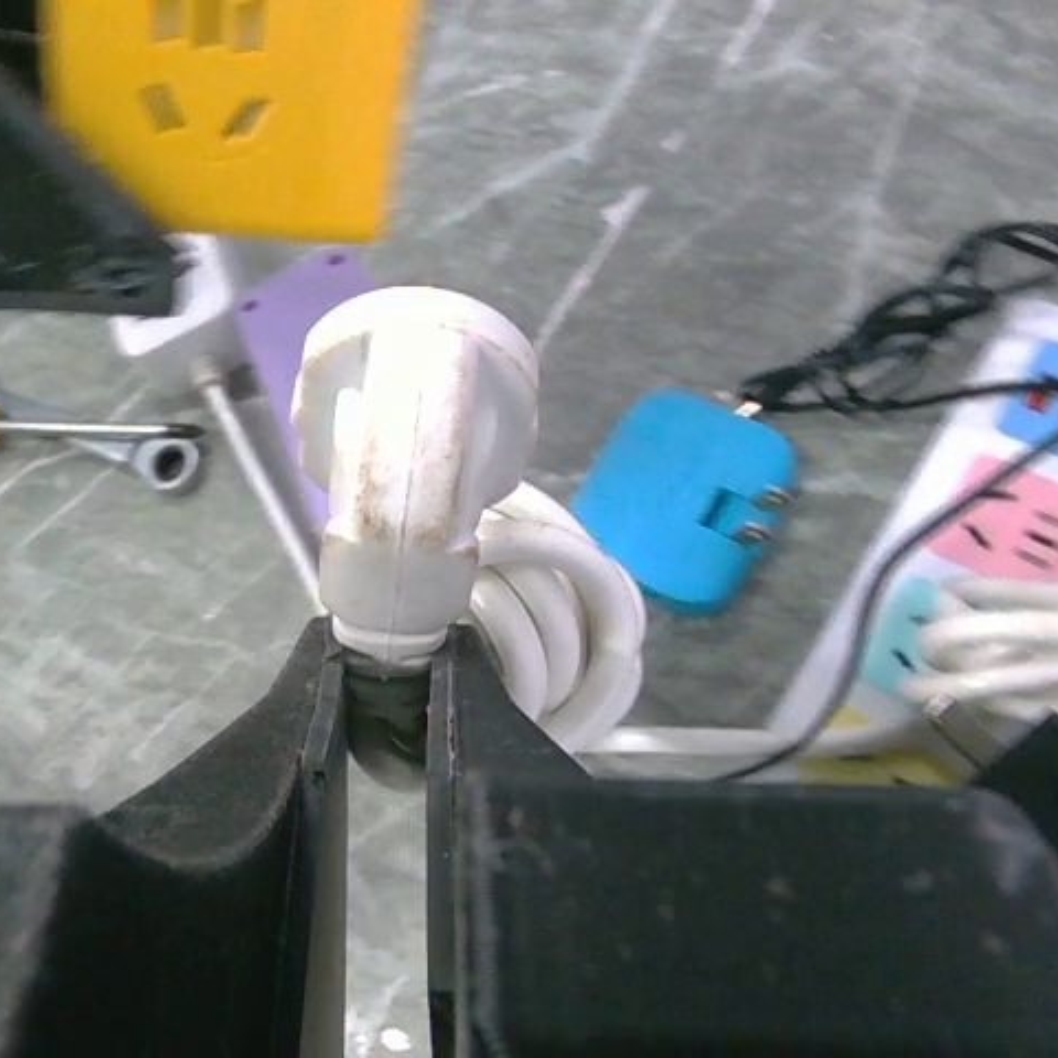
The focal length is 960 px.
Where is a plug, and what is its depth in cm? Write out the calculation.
Pixel: (417, 373)
Edges: (415, 287), (415, 671)
Span in the image = 671 - 287 = 384 px
Actual span ≈ 4.9 cm
Distance = focal length × actual span / span in the image = 960 × 4.9 / 384 = 12.2 cm
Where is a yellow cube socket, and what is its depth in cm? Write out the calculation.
Pixel: (223, 98)
Edges: (58, 121), (400, 121)
Span in the image = 400 - 58 = 342 px
Actual span ≈ 5.6 cm
Distance = focal length × actual span / span in the image = 960 × 5.6 / 342 = 15.7 cm
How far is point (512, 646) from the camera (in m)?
0.15
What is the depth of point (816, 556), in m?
0.30
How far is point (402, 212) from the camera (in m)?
0.40
